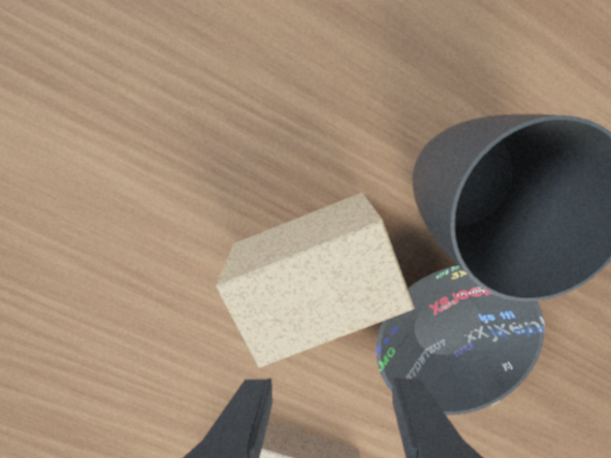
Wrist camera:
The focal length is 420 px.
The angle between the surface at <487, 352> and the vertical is 50°.
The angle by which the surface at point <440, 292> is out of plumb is 51°.
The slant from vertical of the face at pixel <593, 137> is 0°.
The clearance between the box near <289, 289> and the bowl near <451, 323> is 0.7 cm.
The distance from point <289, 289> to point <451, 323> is 10.8 cm.
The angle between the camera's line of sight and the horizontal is 73°.
